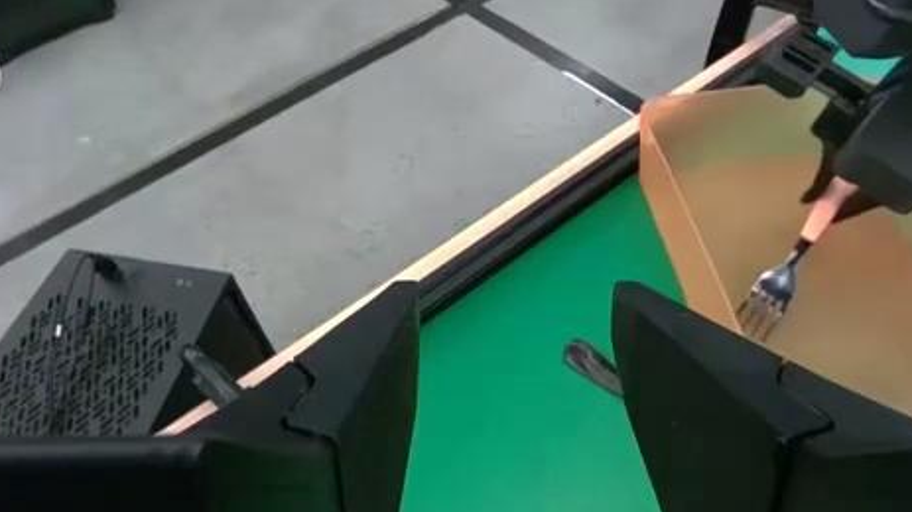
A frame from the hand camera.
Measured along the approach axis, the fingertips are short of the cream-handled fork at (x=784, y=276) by 11.3 inches.
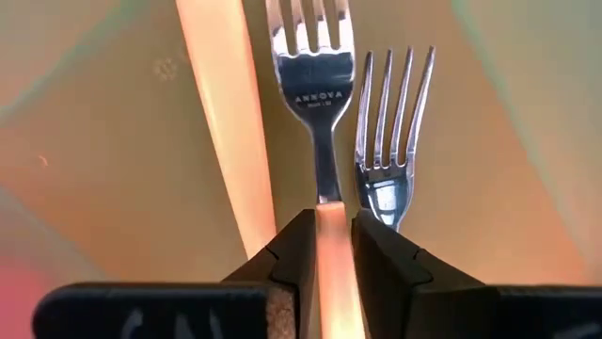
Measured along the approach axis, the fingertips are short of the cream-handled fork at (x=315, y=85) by 0.2 inches.
